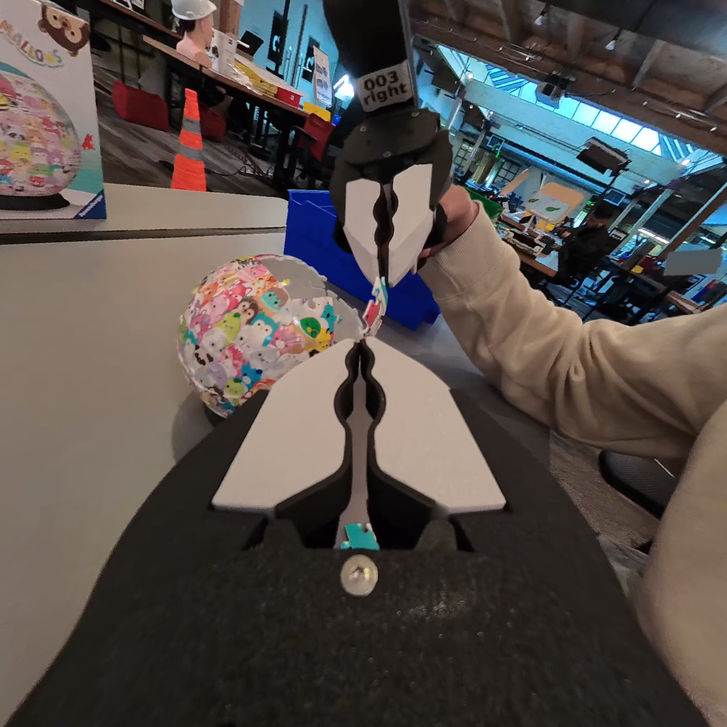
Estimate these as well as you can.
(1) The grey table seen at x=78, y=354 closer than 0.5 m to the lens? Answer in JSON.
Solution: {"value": true}
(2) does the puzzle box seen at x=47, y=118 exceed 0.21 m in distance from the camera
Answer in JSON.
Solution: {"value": true}
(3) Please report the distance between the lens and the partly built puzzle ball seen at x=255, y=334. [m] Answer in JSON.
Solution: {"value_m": 0.171}
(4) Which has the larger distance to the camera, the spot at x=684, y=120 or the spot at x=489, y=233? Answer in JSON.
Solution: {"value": "spot at x=684, y=120"}
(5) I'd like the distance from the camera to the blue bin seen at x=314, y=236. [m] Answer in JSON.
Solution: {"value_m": 0.482}
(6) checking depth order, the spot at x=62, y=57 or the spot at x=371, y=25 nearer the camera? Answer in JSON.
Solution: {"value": "spot at x=371, y=25"}
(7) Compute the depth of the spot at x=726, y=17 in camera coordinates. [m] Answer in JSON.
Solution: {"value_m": 2.444}
